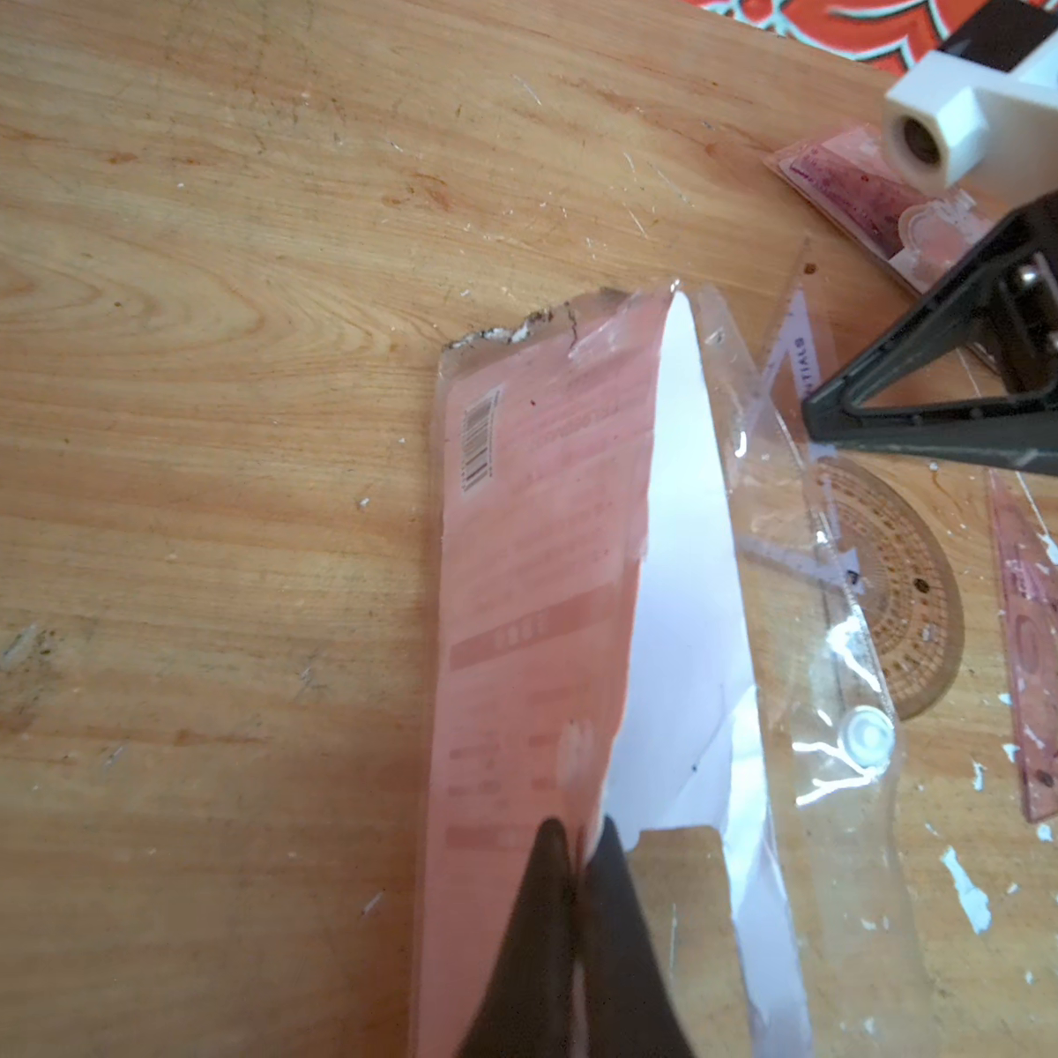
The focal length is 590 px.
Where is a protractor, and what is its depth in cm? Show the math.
Pixel: (907, 585)
Opposite edges: (862, 468), (943, 694)
Size in the image = sqrt((943 - 862)^2 + (694 - 468)^2) = 240 px
Real size ≈ 8.3 cm
Distance = focal length * real size / size in the image = 590 * 8.3 / 240 = 20.4 cm
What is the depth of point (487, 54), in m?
0.313
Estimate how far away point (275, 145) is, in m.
0.244
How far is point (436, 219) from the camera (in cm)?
24.6
